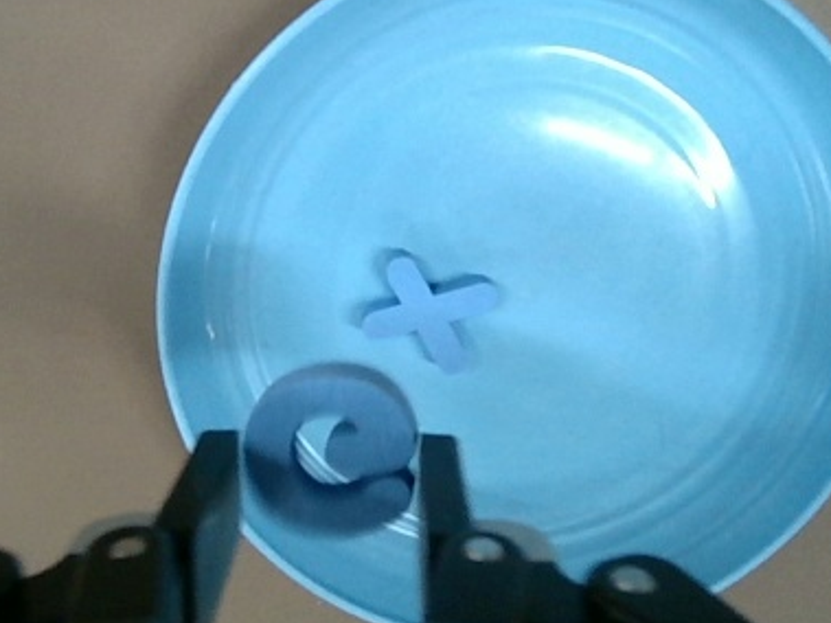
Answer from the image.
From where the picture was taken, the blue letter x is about 24 cm away.
